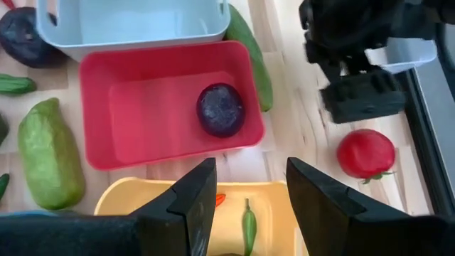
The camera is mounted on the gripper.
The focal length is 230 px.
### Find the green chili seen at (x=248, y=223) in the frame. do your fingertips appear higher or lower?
higher

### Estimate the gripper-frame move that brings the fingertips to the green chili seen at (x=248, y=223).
right by 1.1 cm; down by 15.4 cm; forward by 13.0 cm

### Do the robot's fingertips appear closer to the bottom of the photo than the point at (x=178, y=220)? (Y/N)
N

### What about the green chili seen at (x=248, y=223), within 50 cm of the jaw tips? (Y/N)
Y

